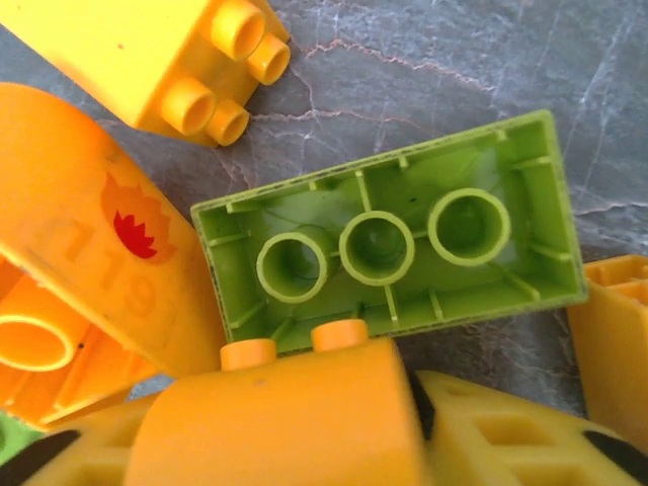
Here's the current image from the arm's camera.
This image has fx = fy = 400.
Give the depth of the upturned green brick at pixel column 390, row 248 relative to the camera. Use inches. It's about 3.4 inches away.
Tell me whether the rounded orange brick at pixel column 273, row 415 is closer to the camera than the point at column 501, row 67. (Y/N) Y.
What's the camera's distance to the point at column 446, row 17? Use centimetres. I'd say 8.4 centimetres.
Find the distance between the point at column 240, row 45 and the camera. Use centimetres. I'd say 6.8 centimetres.
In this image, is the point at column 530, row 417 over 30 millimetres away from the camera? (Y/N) Y.
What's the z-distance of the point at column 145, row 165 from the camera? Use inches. Close to 3.9 inches.
